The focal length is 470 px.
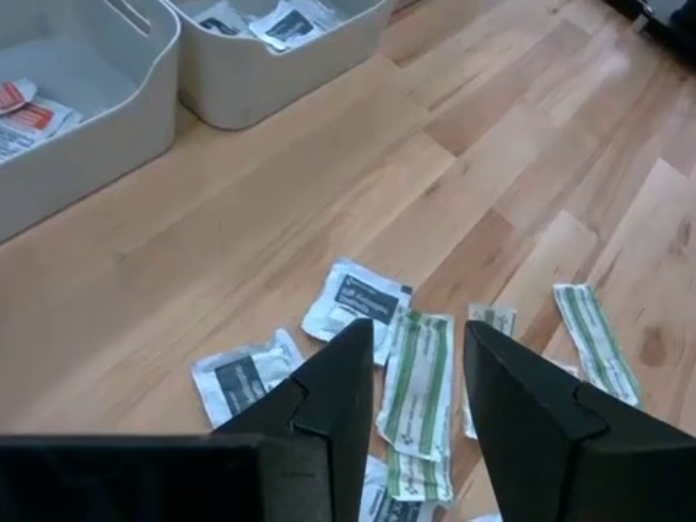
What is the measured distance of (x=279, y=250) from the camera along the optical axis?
29.0 centimetres

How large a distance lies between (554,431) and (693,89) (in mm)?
609

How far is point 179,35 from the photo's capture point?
0.25 m

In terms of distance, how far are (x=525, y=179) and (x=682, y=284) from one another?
14.8cm

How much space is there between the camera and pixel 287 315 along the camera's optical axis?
0.27m

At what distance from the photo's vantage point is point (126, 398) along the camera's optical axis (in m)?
0.23

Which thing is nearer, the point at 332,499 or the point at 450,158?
the point at 332,499

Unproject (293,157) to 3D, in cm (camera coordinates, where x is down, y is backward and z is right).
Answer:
(-7.2, -32.8, -3.7)

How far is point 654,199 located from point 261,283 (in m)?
0.35

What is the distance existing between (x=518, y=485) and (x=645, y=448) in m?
0.03

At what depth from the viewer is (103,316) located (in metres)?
0.25

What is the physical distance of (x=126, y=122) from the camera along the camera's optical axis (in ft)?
0.85

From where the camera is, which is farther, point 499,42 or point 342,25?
point 499,42

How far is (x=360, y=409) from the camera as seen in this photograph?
81 mm

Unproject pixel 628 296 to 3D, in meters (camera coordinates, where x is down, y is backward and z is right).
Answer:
(0.026, -0.334, 0.208)

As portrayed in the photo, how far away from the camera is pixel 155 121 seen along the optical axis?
275mm

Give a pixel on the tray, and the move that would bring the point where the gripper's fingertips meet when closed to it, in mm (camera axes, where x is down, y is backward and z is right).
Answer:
(39, 160), offset (-68, -124, -164)

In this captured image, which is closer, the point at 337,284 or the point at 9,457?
the point at 9,457
